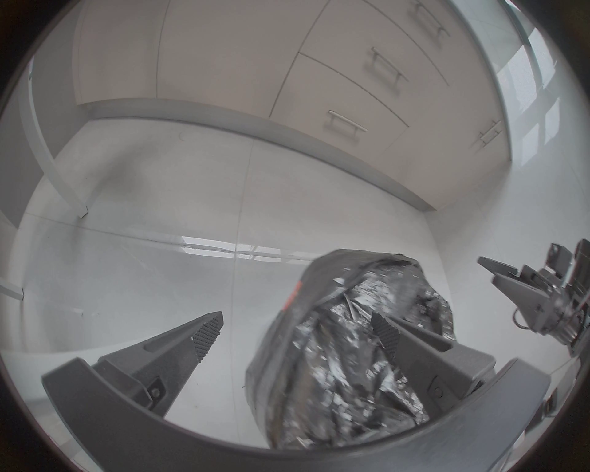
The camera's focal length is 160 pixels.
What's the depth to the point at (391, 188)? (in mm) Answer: approx. 811 millimeters
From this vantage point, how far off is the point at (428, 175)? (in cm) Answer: approx. 63 centimeters
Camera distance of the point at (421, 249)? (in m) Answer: approx. 0.75 meters
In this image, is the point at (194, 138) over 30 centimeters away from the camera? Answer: yep
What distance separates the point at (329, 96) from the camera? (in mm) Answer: approx. 371 millimeters
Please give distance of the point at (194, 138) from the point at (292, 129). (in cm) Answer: approx. 33 centimeters
